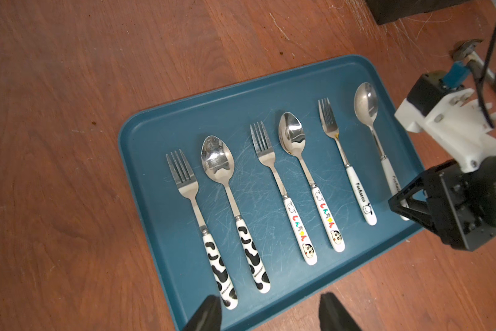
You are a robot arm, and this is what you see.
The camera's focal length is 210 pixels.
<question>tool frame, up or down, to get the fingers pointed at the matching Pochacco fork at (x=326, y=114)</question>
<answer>Shift up.</answer>
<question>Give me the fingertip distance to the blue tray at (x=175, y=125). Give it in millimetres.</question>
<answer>Looks like 237 mm.</answer>
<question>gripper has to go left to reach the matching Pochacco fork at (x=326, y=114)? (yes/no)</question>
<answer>No.</answer>
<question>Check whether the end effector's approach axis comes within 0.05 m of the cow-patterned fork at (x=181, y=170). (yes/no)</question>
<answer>No.</answer>
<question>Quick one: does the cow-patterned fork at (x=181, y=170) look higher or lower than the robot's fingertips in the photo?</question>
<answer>In the photo, the cow-patterned fork at (x=181, y=170) appears higher than the robot's fingertips.</answer>
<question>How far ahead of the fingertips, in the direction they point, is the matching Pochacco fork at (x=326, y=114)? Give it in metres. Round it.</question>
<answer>The matching Pochacco fork at (x=326, y=114): 0.24 m.</answer>
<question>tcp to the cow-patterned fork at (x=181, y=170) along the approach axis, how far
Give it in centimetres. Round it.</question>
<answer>17 cm along the approach axis.</answer>
